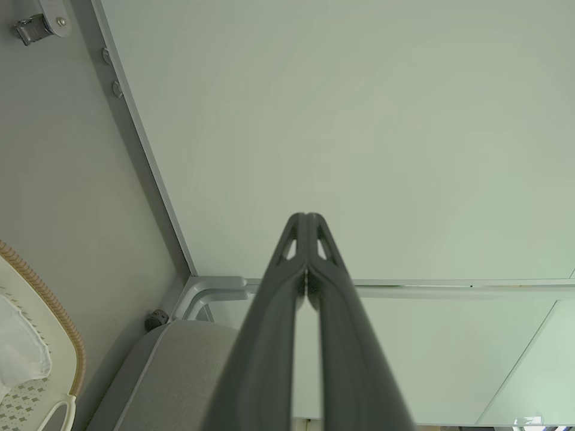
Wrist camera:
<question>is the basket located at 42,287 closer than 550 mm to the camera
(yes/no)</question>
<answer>yes</answer>
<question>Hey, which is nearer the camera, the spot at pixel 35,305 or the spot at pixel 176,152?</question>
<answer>Going with the spot at pixel 35,305.</answer>
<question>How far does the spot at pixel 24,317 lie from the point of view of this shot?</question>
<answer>I'd say 397 mm.</answer>
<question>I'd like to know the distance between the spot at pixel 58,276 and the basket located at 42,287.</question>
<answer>Best guess: 222 mm.</answer>
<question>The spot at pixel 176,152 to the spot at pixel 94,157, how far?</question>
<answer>My estimate is 172 mm.</answer>
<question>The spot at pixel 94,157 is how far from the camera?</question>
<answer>That's 640 mm.</answer>
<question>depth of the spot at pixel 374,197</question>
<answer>That's 721 mm.</answer>
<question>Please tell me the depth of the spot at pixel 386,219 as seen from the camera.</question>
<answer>Its depth is about 757 mm.</answer>
